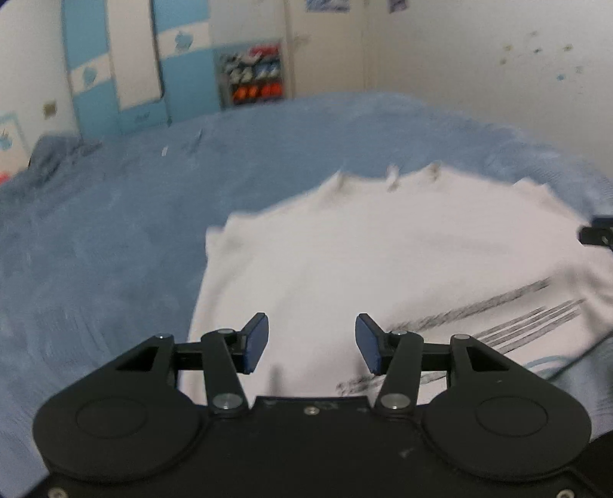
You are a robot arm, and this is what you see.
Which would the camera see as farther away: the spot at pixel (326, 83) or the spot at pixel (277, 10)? the spot at pixel (326, 83)
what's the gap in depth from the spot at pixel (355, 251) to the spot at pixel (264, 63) 180.3 centimeters
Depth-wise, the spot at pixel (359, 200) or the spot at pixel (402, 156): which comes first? the spot at pixel (359, 200)
